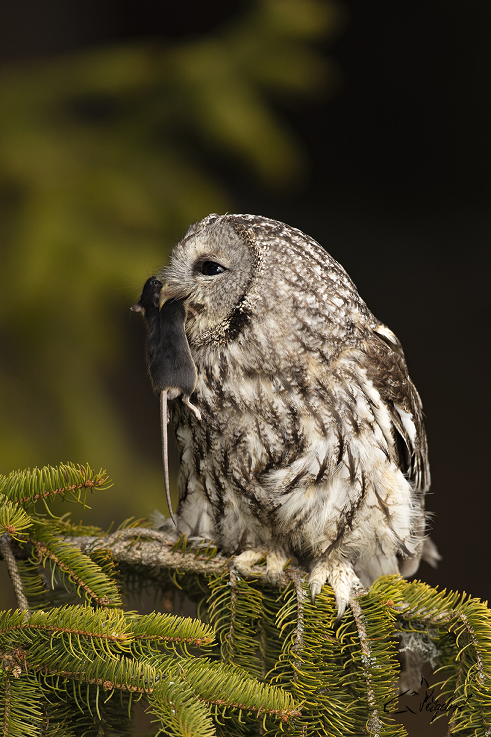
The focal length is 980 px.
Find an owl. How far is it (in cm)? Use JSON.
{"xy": [294, 412], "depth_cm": 65.8}
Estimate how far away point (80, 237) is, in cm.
86.6
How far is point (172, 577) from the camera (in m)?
0.68
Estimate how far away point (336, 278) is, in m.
0.68
